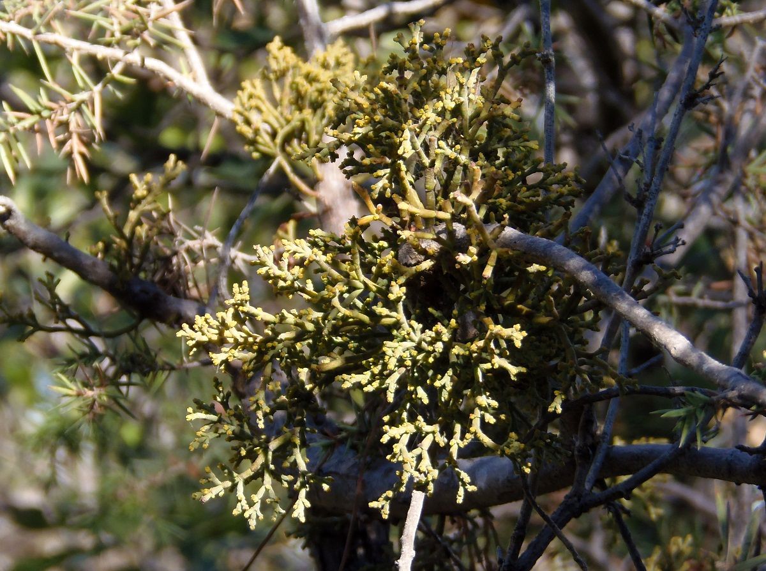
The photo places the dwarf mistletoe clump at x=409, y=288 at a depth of 38.4 cm.
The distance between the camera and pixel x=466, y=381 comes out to 36.3 cm.
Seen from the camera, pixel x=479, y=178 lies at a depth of 36.3 cm.
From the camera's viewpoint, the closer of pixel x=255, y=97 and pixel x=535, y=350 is pixel x=535, y=350.
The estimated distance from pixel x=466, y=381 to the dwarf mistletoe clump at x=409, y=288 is 3.9 cm.
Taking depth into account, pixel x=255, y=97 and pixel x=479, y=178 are 13.9 cm apart.
